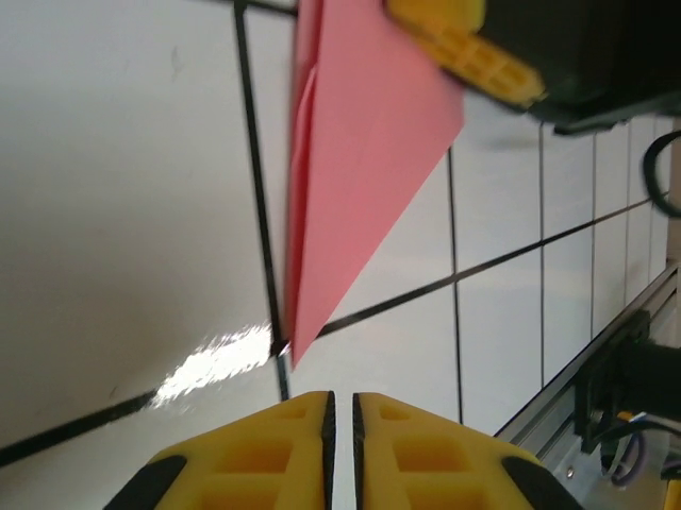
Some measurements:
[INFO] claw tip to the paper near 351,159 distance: 86 mm.
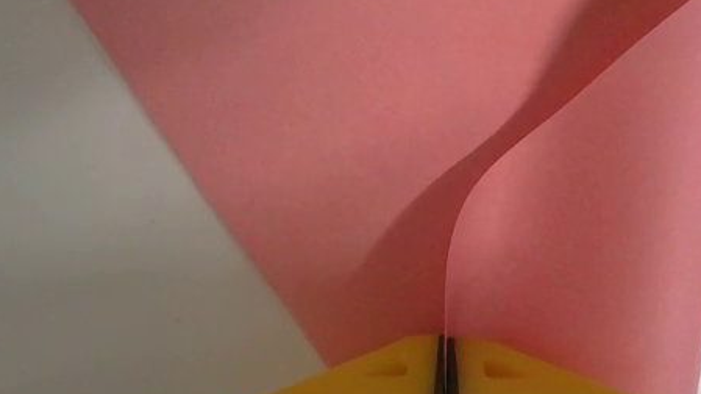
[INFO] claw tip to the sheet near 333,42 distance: 53 mm.
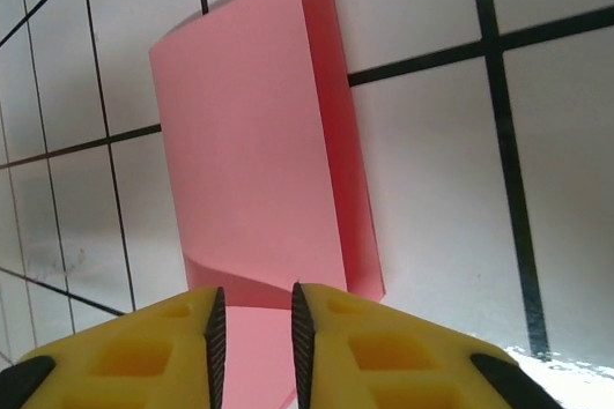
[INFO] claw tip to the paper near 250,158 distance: 80 mm.
